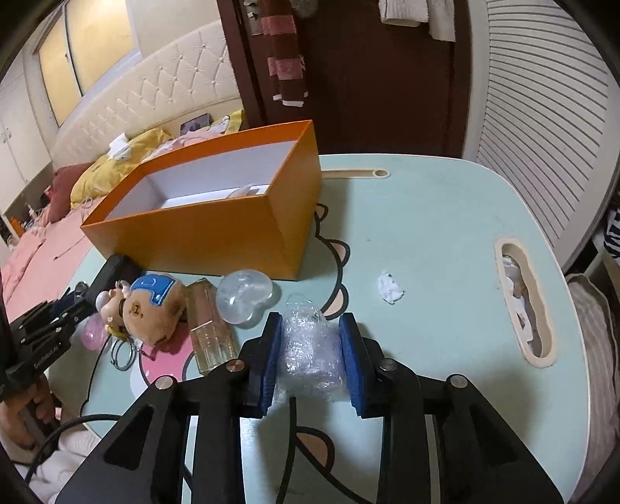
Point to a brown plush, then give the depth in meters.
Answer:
(155,310), 0.134 meters

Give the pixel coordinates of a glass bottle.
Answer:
[209, 326]

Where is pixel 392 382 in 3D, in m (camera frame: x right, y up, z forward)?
(0.027, -0.039, 0.065)

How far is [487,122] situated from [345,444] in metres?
0.921

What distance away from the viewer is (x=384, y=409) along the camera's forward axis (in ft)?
0.200

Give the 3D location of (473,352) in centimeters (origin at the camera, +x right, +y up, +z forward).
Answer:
(9.8, -5.5, 10.8)

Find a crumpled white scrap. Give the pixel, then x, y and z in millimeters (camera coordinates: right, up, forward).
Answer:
(390, 287), at (53, -18, 148)

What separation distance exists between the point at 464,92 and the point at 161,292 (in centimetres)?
95.4

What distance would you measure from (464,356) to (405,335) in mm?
40

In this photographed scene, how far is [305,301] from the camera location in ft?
0.506

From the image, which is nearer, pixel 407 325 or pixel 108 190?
pixel 407 325

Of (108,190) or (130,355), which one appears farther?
(108,190)

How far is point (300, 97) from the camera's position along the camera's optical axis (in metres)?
0.613

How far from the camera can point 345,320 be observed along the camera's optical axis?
10.6 cm

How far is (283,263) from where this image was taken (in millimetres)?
153

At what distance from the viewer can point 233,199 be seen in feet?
0.384

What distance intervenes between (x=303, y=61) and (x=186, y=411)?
85.0 centimetres

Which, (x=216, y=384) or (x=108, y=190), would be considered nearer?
(x=216, y=384)

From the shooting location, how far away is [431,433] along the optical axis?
0.087 m

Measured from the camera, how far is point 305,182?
18.2 centimetres

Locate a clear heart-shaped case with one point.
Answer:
(244,297)
